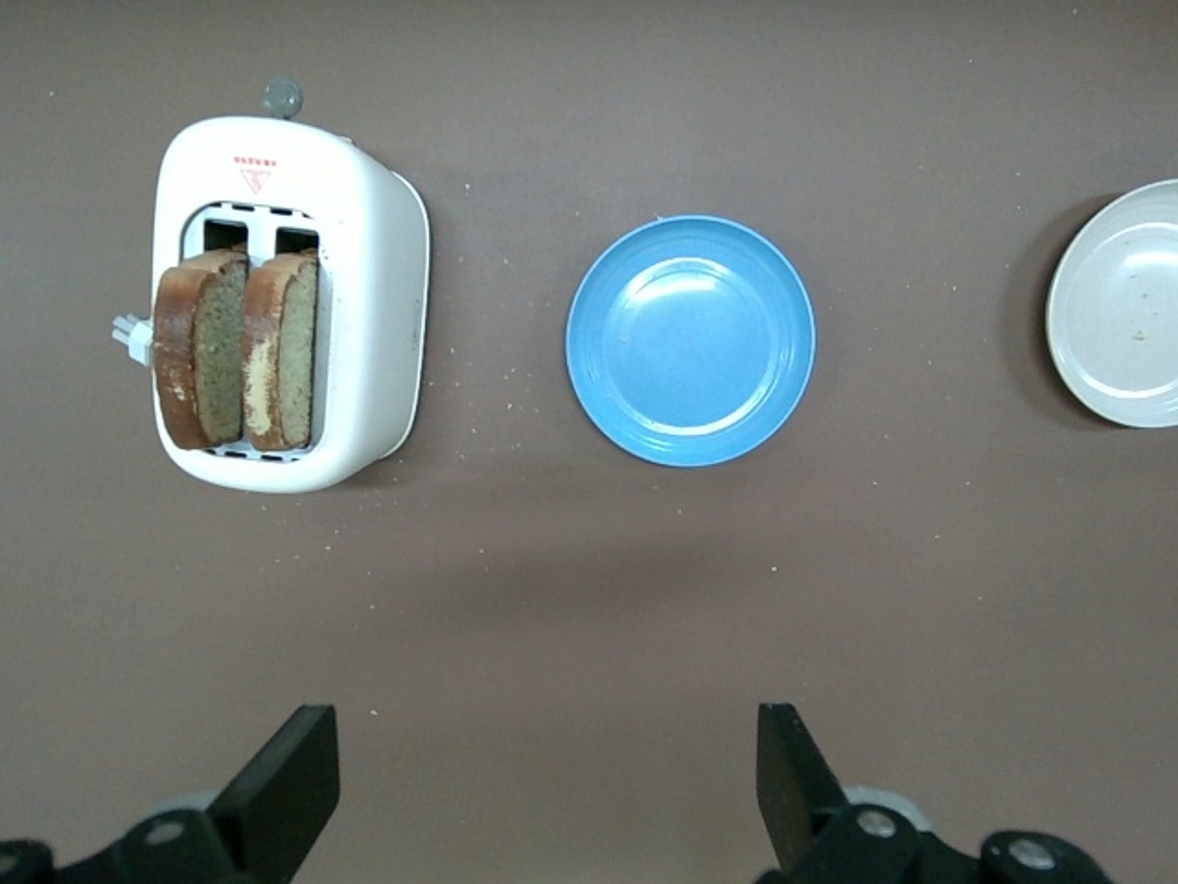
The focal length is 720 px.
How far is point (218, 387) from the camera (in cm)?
39.5
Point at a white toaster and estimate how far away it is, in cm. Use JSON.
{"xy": [378, 323], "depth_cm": 44.1}
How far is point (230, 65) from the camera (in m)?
0.542
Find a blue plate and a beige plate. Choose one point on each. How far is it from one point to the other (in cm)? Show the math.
Blue plate: at (691, 341), depth ≈ 58.4 cm
Beige plate: at (1123, 304), depth ≈ 58.7 cm
Offset in the image plane ≈ 36.2 cm
Depth offset = 58.7 − 58.4 = 0.3 cm
Straight-line distance = √(offset in the image plane² + depth offset²) = √(36.2² + 0.3²) = 36.2 cm
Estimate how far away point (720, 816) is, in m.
0.670
